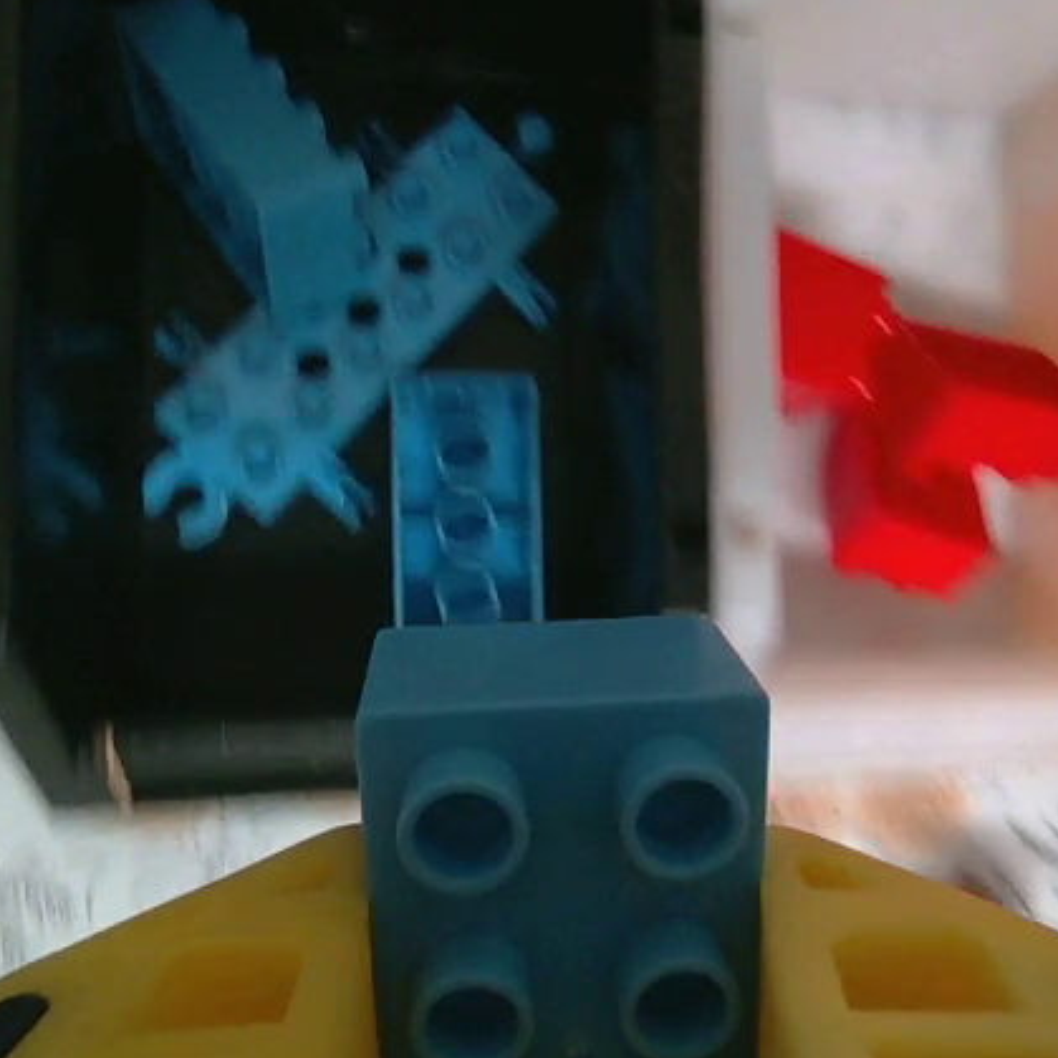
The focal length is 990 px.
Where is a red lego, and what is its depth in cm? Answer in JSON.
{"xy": [837, 314], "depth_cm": 21.8}
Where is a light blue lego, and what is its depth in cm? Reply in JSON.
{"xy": [564, 776], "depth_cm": 7.1}
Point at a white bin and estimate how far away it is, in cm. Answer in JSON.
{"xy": [1034, 112], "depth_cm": 24.9}
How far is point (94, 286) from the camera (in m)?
0.190
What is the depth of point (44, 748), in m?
0.168
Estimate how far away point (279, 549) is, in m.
0.225
